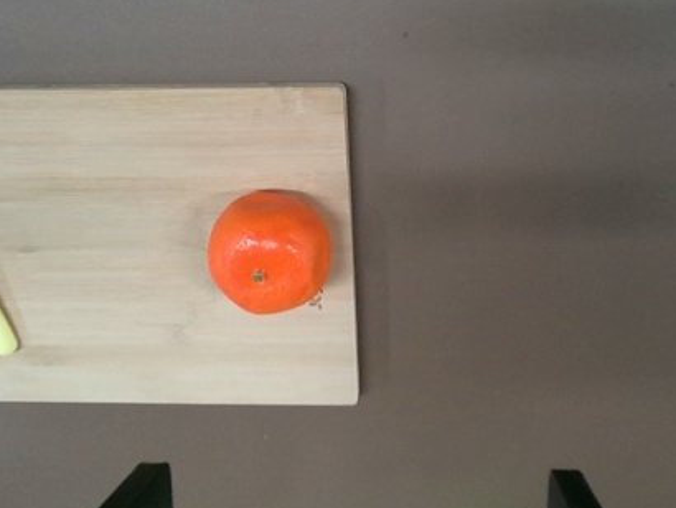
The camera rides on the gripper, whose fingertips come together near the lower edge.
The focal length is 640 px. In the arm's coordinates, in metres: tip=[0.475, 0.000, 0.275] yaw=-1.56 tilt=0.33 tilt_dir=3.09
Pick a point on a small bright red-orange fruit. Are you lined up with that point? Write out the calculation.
Small bright red-orange fruit: pixel (269, 249)
Spot straight below the gripper: (391, 181)
Error right in the picture ≈ -0.070 m
Error up in the picture ≈ -0.020 m
Picture right, in the arm's axes = (cos(yaw), sin(yaw)) = (cos(-1.56), sin(-1.56)) = (0.011, -1.000)
Picture up, in the arm's axes = (-sin(yaw), cos(yaw)) = (1.000, 0.011)
Move = error right × picture right + error up × picture up = -0.070 × (0.011, -1.000) + (-0.020) × (1.000, 0.011) = (-0.021, 0.070) m
New position = tip + move = (0.475, 0.000) + (-0.021, 0.070) = (0.454, 0.070) m
Distance to move = √((-0.021)² + 0.070²) = 0.073 m
Lined up (within 0.02 m)? 0.073 ≥ 0.02, so no
